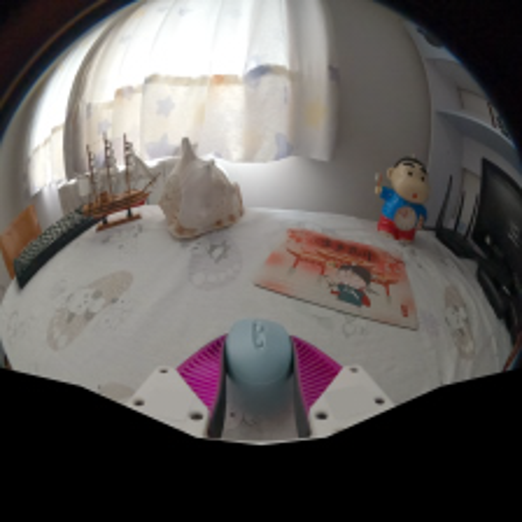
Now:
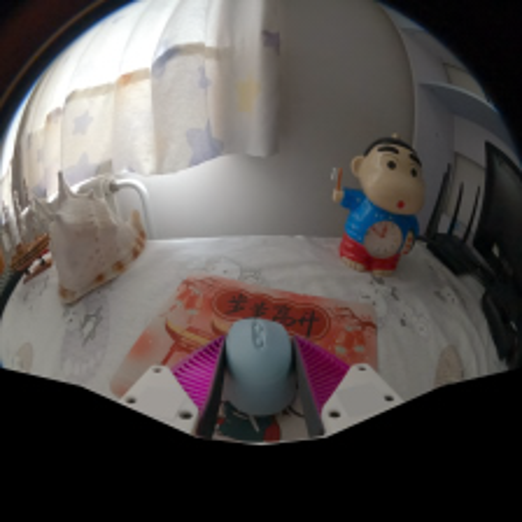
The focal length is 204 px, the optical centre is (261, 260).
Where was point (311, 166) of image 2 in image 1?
[354, 171]
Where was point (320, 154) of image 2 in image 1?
[361, 163]
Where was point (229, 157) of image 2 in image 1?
[296, 158]
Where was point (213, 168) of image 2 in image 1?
[282, 165]
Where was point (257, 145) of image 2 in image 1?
[322, 152]
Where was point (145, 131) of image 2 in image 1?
[237, 127]
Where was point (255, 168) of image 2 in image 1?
[314, 169]
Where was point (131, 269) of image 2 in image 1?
[240, 222]
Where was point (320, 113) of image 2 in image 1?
[362, 132]
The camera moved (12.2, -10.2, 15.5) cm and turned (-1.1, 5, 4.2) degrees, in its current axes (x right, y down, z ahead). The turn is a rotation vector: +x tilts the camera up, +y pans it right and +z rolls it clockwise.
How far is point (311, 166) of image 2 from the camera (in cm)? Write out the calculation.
In image 1: (354, 171)
Lens distortion: too large to triangulate
Depth by eye: about 50.0 cm
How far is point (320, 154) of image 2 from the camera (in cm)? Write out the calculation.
In image 1: (361, 163)
Lens distortion: too large to triangulate
Depth by eye: about 48.0 cm
